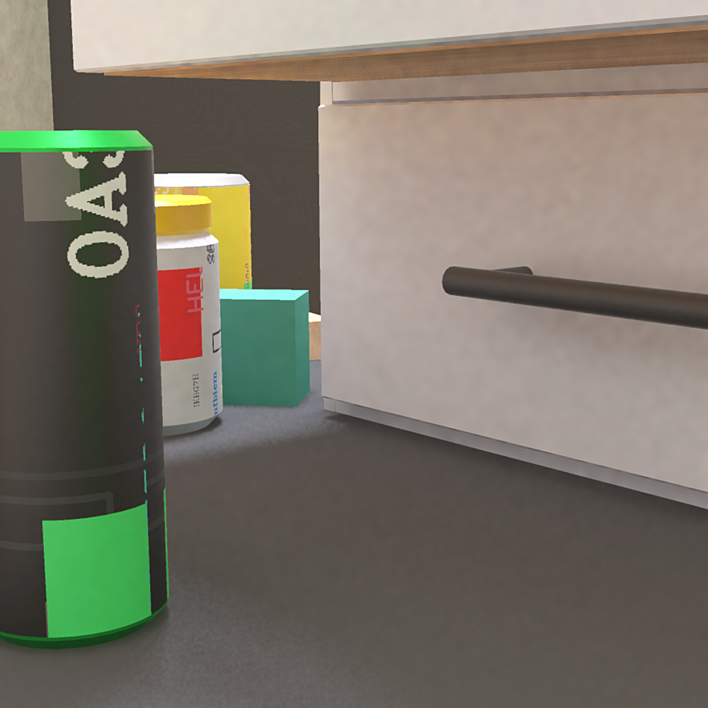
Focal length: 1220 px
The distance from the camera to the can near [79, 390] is 12 inches.
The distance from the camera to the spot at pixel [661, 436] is 17 inches.
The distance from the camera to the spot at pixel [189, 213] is 21 inches.
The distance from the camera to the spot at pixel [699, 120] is 16 inches.
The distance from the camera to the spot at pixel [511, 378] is 19 inches.
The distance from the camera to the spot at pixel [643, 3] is 11 inches.
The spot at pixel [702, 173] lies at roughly 16 inches from the camera.
